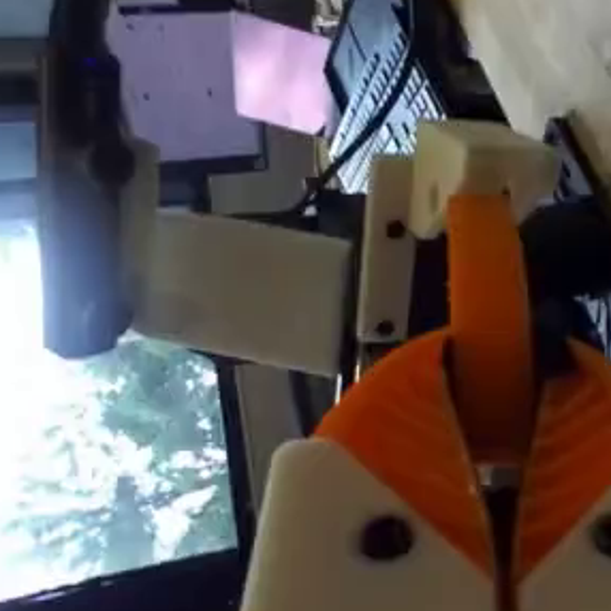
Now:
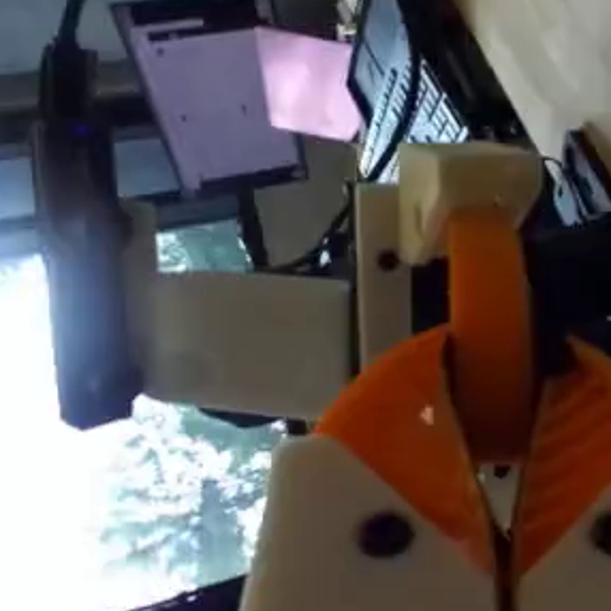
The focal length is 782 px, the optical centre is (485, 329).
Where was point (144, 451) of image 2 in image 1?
[59, 443]
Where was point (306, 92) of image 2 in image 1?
[275, 81]
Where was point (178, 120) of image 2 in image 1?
[140, 98]
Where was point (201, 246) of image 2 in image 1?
hidden
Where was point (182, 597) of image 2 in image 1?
[96, 581]
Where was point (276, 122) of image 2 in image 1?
[242, 109]
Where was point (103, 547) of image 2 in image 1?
[5, 538]
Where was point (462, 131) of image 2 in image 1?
[440, 118]
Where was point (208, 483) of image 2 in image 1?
[124, 480]
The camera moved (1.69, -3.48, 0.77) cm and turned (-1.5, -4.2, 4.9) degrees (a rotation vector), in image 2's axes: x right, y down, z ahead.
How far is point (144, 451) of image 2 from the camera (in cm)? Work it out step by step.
Match in image 1: (59, 443)
Lens distortion: small
Corrected for the turn = (59, 443) rotated by (1.5, 4.2, -4.9) degrees = (142, 451)
Parallax in x = 142 - 144 = -2 px, too small to triangulate
Depth by eye ≈ 324.5 cm
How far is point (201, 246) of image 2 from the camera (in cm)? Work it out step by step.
Match in image 1: hidden, so can't triangulate
Depth by eye ≈ 346.6 cm
